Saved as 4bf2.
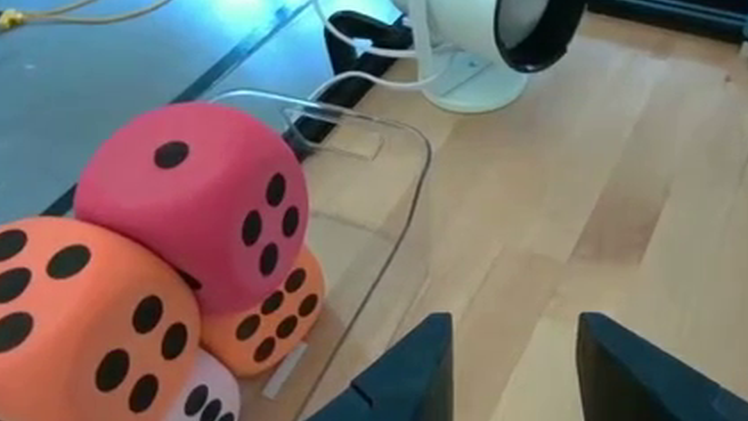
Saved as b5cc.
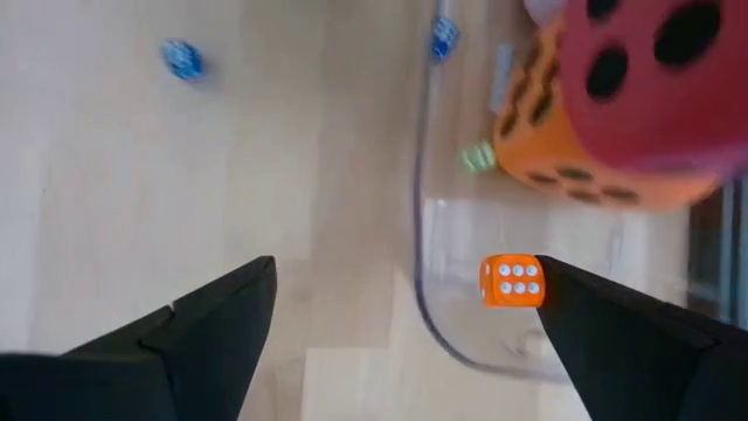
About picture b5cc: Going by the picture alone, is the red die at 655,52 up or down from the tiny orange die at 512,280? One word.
up
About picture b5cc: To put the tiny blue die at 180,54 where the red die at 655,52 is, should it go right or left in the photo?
right
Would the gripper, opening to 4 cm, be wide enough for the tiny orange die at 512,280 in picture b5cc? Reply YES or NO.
YES
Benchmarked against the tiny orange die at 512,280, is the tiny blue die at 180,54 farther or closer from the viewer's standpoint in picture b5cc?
farther
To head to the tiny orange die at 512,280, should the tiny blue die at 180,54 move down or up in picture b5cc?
down
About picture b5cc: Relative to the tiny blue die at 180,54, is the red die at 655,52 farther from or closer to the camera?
closer
